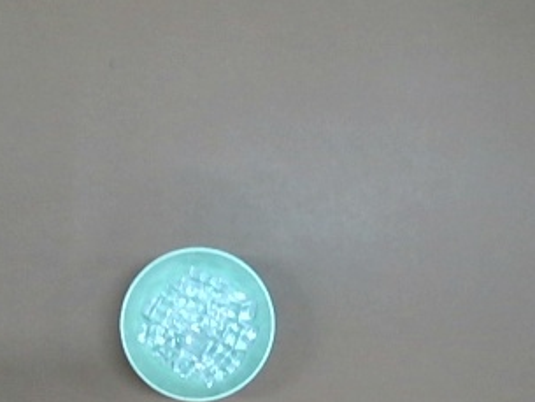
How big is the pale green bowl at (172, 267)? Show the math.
Actual size ≈ 13.9 cm
Edge pixels: (120, 324), (274, 324)
Apparent size = 274 − 120 = 154 px
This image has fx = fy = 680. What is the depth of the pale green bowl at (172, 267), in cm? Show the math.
Distance = focal length × actual size ÷ apparent size = 680 × 13.9 ÷ 154 = 61.4 cm
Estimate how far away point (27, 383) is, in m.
0.64
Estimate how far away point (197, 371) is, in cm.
62.5
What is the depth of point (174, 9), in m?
0.64
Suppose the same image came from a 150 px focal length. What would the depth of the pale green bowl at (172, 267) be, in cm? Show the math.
Distance = focal length × actual size ÷ apparent size = 150 × 13.9 ÷ 154 = 13.5 cm
